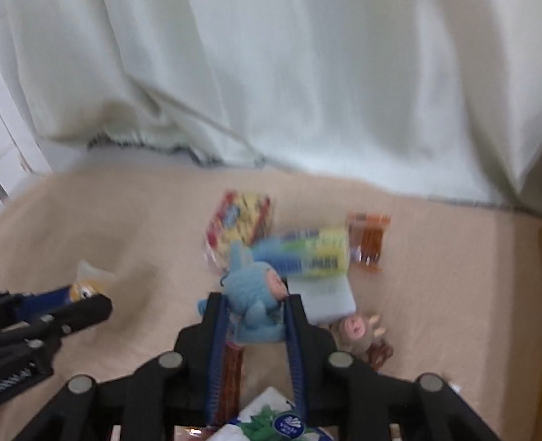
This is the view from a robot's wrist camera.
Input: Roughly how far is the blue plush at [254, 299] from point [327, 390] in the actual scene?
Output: Around 0.05 meters.
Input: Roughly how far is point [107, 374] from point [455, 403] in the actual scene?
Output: Around 0.25 meters.
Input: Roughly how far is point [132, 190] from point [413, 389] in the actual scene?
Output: Around 0.39 meters.
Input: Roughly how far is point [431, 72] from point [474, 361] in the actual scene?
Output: Around 0.25 meters.
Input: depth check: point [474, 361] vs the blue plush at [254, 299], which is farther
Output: I'd go with point [474, 361].
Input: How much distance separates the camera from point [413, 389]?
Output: 0.07 meters, roughly.
